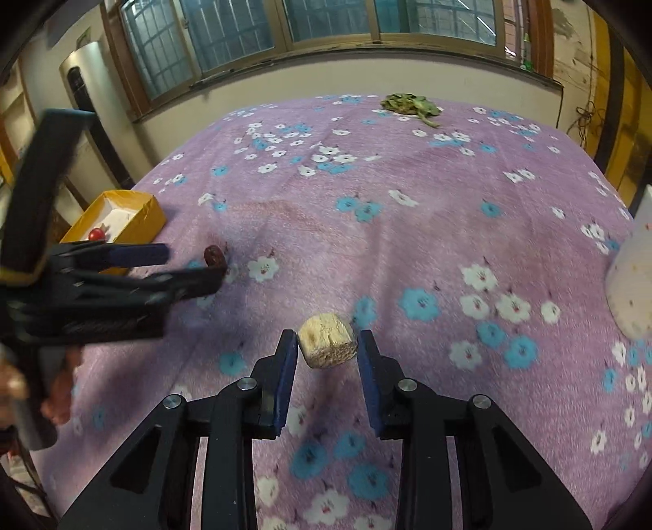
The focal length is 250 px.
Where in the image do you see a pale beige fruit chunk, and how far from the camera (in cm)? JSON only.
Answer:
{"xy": [326, 341], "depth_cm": 10.8}

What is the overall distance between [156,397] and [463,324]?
214mm

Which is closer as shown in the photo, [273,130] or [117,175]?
[273,130]

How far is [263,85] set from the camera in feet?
3.335

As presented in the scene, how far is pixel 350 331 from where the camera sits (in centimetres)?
11.4

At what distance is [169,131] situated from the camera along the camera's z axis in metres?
1.352

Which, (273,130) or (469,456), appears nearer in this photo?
(469,456)

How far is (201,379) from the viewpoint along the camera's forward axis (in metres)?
0.140

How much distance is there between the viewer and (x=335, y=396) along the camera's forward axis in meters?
0.124

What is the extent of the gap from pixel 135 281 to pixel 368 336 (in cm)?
11.7

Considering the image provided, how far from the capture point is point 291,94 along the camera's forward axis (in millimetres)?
1033

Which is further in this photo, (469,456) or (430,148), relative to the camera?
(430,148)

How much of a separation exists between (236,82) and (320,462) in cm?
153.6

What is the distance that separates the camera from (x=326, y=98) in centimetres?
47.0

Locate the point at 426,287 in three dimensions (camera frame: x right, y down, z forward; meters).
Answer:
(0.067, 0.010, 0.155)

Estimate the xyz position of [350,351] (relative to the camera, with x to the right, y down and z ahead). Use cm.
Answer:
(1.2, 3.7, 11.4)

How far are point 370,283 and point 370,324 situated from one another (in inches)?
1.17

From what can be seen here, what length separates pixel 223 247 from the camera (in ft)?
0.693
